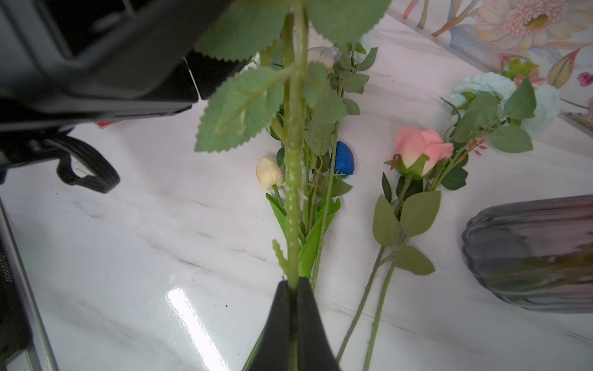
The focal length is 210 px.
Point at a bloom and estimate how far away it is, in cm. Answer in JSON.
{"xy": [268, 172], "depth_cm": 27.1}
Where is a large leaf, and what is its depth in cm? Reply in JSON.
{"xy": [423, 204], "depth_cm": 24.7}
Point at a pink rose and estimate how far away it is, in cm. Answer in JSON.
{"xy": [423, 150], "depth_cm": 24.4}
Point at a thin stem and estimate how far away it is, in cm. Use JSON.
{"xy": [375, 267], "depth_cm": 25.0}
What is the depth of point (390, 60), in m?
0.375
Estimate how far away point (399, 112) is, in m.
0.332
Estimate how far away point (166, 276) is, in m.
0.258
